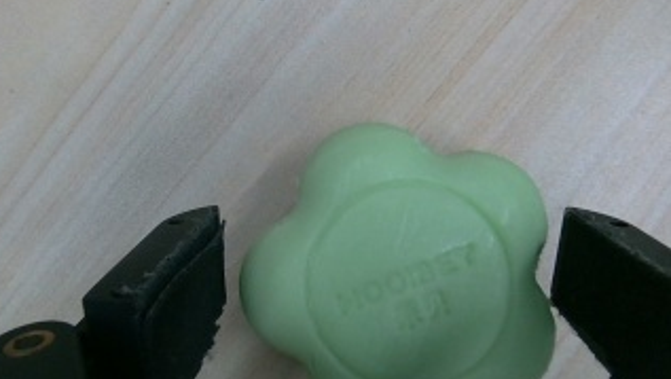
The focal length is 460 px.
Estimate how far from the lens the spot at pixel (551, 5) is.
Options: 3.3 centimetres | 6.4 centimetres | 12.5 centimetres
12.5 centimetres
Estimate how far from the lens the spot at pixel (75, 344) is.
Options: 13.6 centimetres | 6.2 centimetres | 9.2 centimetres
6.2 centimetres
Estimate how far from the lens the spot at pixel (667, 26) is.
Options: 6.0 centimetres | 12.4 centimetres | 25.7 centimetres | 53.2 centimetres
12.4 centimetres
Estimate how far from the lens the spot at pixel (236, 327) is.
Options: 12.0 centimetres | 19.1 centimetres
12.0 centimetres
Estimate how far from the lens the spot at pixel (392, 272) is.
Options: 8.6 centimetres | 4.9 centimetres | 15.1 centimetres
8.6 centimetres
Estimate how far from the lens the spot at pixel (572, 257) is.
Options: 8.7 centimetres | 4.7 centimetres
8.7 centimetres
